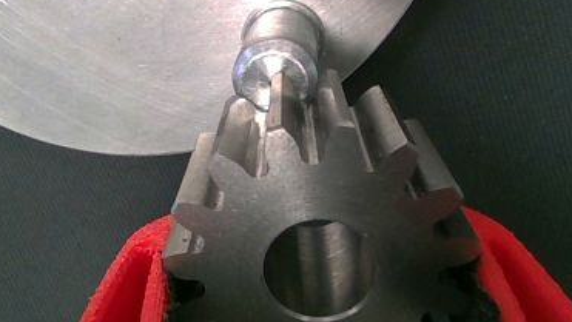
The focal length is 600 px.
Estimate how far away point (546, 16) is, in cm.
12.1
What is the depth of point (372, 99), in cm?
9.0
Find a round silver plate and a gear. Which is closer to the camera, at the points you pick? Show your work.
Round silver plate: at (104, 54), depth: about 12.5 cm
Gear: at (350, 281), depth: about 8.1 cm
Compare the depths: 8.1 < 12.5
Answer: gear
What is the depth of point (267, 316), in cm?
7.9
